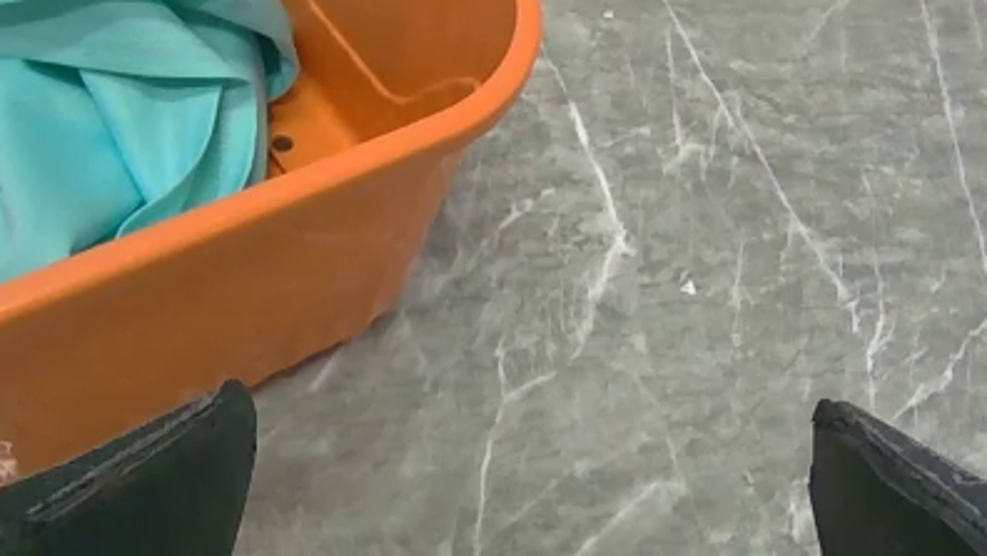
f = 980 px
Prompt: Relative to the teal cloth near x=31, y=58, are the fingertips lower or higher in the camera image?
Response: lower

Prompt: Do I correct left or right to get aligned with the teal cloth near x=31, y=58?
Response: left

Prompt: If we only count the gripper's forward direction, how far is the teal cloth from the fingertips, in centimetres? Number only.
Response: 22.7

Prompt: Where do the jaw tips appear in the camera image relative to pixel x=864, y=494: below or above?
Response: above

